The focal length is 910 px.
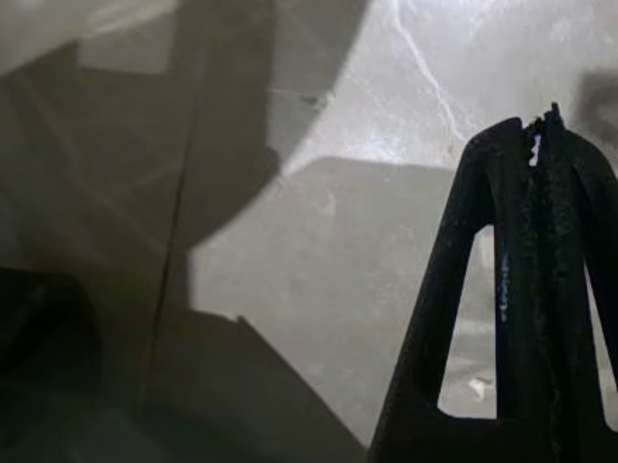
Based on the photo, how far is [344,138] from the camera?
2.002 feet

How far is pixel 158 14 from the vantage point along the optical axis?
0.617m

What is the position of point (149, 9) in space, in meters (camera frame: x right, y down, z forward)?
(-0.102, -0.146, 0.610)

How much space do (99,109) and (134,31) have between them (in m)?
0.062

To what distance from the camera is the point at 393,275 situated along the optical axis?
2.053ft

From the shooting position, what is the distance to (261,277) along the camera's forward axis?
65.3 centimetres

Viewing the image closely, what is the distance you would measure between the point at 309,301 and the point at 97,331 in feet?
0.508

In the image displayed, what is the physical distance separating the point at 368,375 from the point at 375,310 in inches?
1.89

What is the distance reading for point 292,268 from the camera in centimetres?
64.5

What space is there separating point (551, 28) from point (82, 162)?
33.9 centimetres

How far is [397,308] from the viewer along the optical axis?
62.9 cm

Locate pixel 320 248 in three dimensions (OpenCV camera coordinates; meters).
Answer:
(0.009, 0.011, 0.636)

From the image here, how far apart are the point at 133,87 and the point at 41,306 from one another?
0.513 feet

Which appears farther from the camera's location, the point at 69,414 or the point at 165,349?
the point at 165,349

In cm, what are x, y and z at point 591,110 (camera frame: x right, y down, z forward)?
(18.1, -7.8, 56.3)

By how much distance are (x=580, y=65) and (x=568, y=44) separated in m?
0.016

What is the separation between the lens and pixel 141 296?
2.229 ft

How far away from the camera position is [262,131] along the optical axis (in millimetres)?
625

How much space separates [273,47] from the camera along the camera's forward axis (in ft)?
1.978
